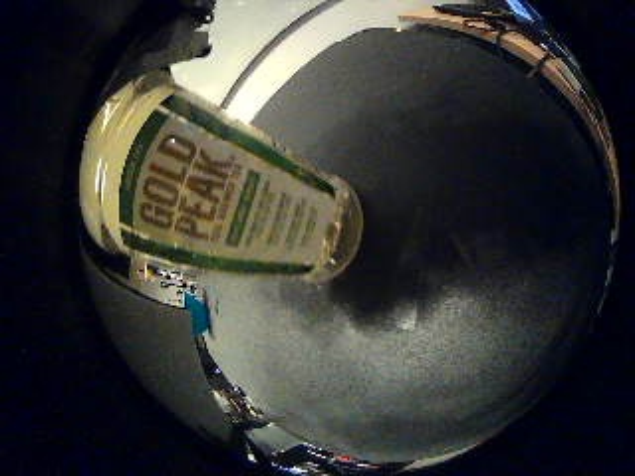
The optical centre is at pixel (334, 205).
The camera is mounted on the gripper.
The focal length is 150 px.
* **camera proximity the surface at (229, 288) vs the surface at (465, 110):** surface at (465, 110)
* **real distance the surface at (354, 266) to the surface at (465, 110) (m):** 0.131
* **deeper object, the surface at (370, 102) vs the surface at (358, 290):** surface at (370, 102)
